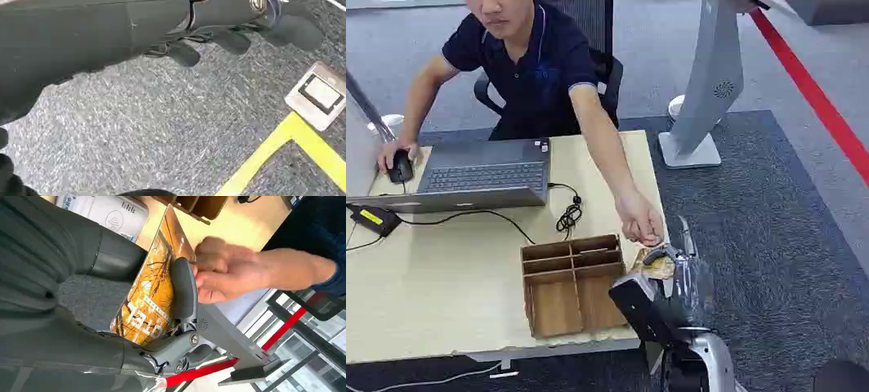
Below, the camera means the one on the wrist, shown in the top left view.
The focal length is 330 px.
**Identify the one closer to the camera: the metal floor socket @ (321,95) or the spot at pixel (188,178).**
The metal floor socket @ (321,95) is closest.

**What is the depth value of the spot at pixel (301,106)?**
Looks like 594 mm.

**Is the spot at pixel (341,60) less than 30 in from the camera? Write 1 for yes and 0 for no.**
1

